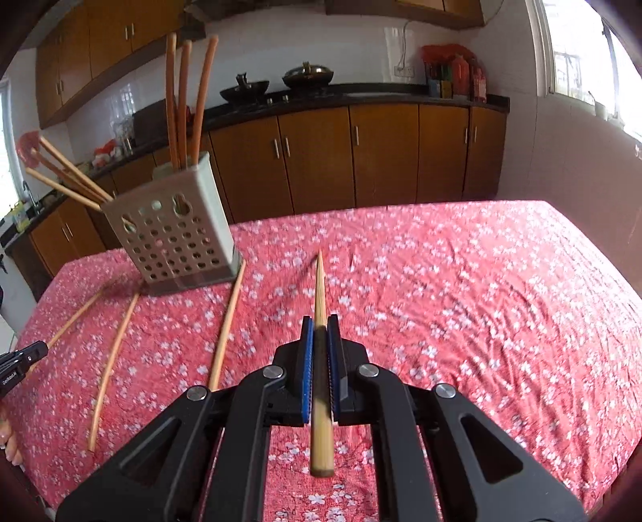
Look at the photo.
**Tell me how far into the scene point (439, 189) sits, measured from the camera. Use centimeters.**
Its depth is about 149.0 cm.

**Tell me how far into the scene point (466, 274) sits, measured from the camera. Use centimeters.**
Its depth is about 25.5 cm.

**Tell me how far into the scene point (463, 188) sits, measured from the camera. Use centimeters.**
Its depth is about 149.6 cm.

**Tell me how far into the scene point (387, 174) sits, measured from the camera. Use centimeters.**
Its depth is about 140.1 cm.

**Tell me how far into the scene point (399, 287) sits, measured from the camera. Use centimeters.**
Its depth is about 25.2 cm.

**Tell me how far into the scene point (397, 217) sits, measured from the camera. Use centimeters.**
Its depth is about 36.6 cm.

